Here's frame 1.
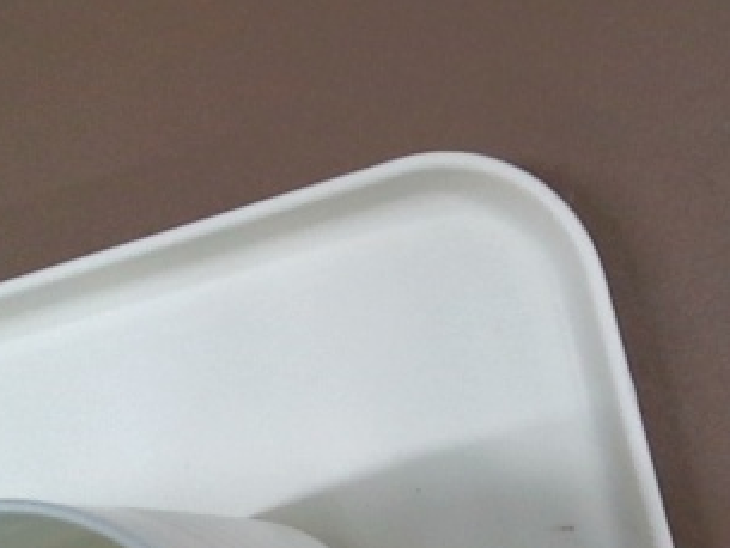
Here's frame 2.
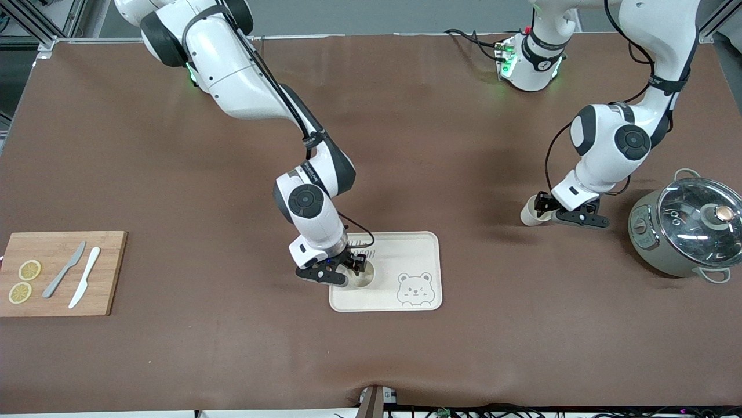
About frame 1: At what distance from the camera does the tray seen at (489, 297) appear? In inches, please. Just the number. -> 7.5
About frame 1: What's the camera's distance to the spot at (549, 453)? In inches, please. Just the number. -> 7.2
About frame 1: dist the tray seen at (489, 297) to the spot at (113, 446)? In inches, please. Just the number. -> 3.6
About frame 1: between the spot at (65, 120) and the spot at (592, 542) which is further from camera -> spot at (65, 120)
